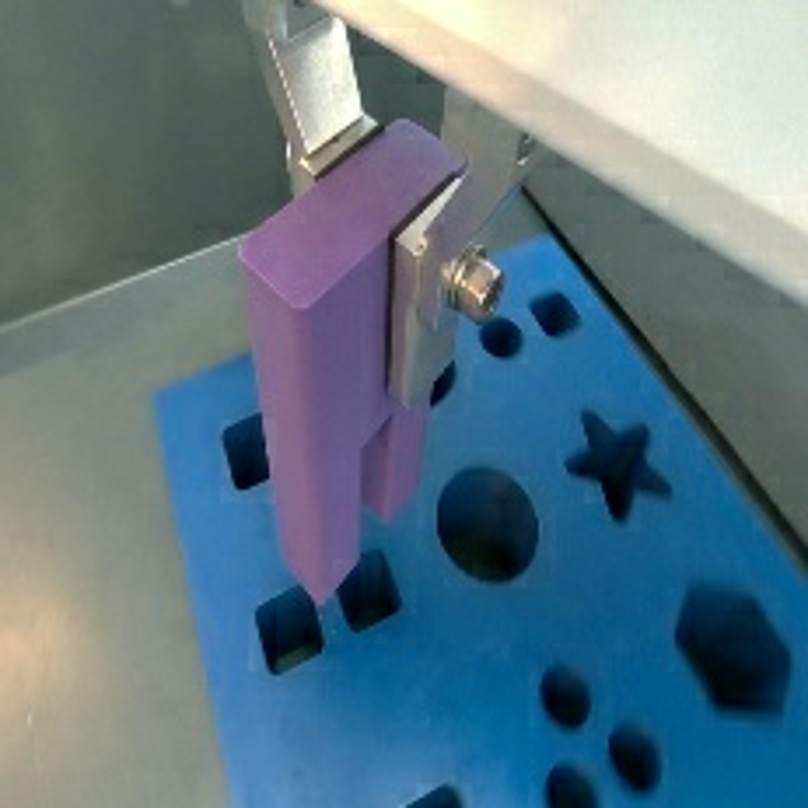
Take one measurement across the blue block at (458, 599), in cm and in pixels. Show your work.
True size ~ 23.4 cm
Endpoints: (201, 650), (771, 538)
Size in the image = sqrt((771 - 201)**2 + (650 - 538)**2) = 581 px
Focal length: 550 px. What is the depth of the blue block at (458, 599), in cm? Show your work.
Depth = focal length * true size / size in the image = 550 * 23.4 / 581 = 22.2 cm
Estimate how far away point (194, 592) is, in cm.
21.7
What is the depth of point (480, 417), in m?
0.25
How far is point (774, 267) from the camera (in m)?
0.06
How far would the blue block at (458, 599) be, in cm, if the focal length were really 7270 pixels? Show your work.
Depth = focal length * true size / size in the image = 7270 * 23.4 / 581 = 292.8 cm
